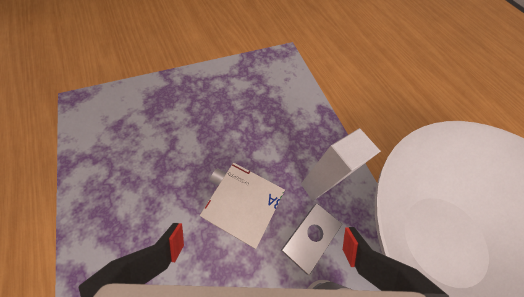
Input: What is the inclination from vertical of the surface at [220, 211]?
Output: 90°
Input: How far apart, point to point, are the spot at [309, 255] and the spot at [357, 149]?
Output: 12.9 cm
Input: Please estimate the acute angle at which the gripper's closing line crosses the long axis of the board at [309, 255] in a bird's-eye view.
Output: 51°
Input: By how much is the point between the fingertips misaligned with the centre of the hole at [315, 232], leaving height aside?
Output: 6.5 cm
